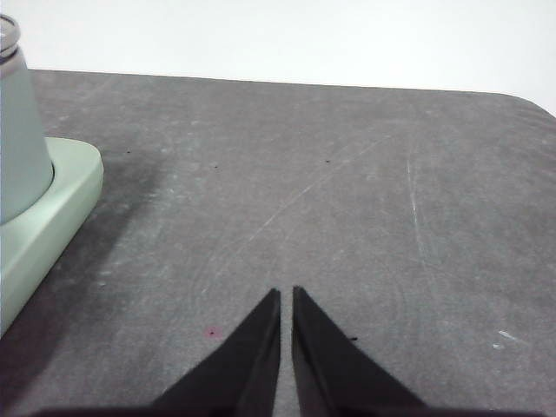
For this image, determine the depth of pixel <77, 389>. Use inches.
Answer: 8.4 inches
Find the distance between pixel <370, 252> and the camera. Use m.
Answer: 0.323 meters
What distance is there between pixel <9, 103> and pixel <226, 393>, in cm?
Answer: 23.5 centimeters
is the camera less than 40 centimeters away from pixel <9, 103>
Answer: yep
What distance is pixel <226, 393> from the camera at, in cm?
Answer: 7.0 centimeters
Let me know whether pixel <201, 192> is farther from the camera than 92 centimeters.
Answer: nope
